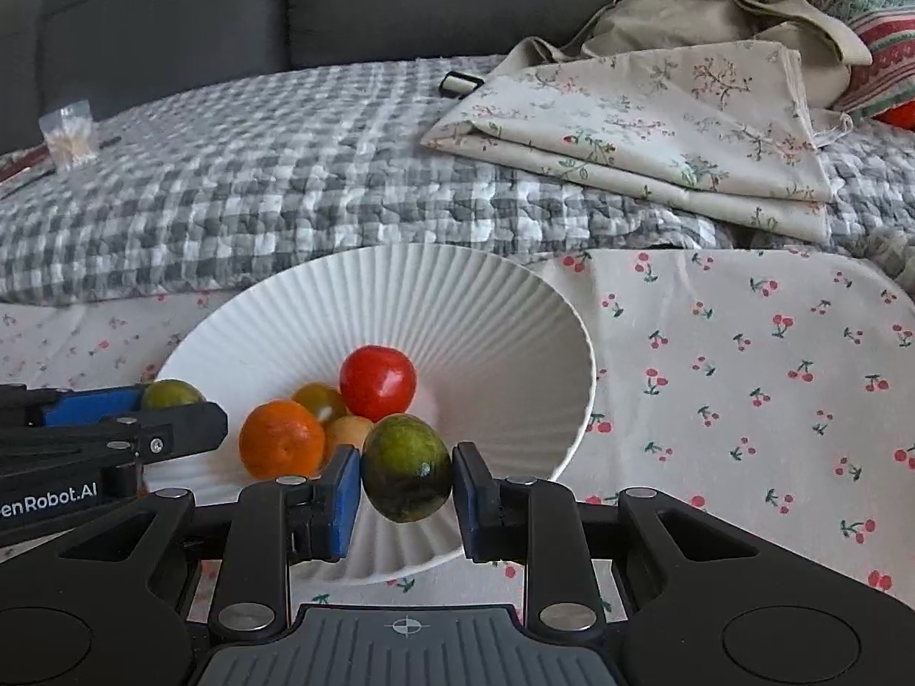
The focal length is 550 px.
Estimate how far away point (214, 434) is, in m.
0.19
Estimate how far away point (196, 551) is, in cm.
8.2
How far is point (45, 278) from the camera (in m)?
0.42
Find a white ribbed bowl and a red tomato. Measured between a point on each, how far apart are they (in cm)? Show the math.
White ribbed bowl: at (503, 359), depth ≈ 26.5 cm
Red tomato: at (376, 379), depth ≈ 25.4 cm
Difference across the image ≈ 6.1 cm
Depth difference = 26.5 - 25.4 = 1.1 cm
Total distance = √(difference across the image² + depth difference²) = √(6.1² + 1.1²) = 6.2 cm
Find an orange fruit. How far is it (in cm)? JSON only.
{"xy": [282, 438], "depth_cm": 22.0}
